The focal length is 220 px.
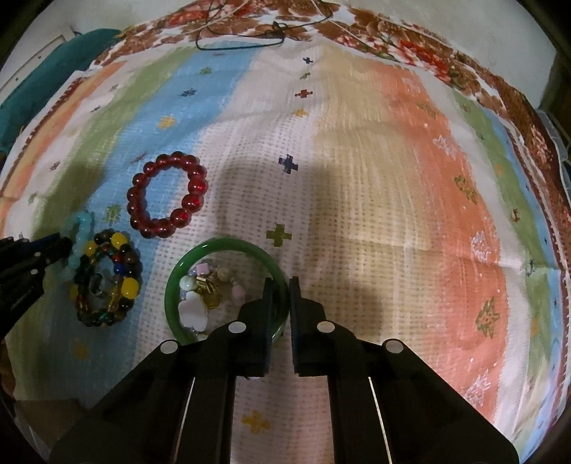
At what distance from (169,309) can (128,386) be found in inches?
2.72

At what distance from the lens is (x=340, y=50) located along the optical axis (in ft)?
0.954

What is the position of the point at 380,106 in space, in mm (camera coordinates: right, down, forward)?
(119, -157, 222)

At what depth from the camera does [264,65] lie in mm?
242

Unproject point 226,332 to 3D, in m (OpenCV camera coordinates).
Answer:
(-0.021, 0.036, 0.073)

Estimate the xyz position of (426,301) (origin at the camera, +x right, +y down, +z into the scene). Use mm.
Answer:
(98, 47, 124)

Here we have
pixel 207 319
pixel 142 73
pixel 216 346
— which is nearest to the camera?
pixel 216 346

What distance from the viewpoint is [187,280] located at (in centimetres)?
11.5

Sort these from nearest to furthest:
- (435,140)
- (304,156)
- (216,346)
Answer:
1. (216,346)
2. (304,156)
3. (435,140)

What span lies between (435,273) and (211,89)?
0.296m

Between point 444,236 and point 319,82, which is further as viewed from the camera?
point 319,82

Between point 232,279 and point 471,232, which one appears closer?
point 232,279

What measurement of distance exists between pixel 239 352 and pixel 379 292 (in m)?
0.095

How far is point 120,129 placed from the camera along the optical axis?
185 mm

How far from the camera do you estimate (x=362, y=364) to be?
0.184 ft

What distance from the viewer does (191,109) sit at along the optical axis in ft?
0.644

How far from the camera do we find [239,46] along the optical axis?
0.282 metres

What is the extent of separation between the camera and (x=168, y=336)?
108 millimetres

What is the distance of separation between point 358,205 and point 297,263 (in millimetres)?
63

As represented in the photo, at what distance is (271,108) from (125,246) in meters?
0.181

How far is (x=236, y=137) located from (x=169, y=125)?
8.6cm

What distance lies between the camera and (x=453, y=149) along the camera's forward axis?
205 millimetres

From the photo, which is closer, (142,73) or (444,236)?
(444,236)
